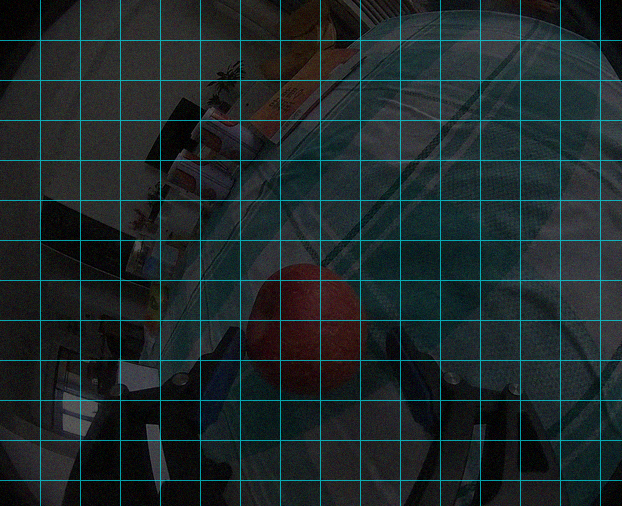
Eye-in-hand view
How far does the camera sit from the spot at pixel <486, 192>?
roughly 10.7 cm
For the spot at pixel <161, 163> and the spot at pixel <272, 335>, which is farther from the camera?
the spot at pixel <161, 163>
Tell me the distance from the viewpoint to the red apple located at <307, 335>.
roughly 9.8 cm
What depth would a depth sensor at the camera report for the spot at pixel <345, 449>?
roughly 11.4 cm
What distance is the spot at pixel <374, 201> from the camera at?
roughly 16.5 cm
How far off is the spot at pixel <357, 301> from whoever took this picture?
roughly 11.6 cm
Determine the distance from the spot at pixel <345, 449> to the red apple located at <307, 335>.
roughly 8.6 cm
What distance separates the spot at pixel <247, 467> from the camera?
roughly 15.7 cm
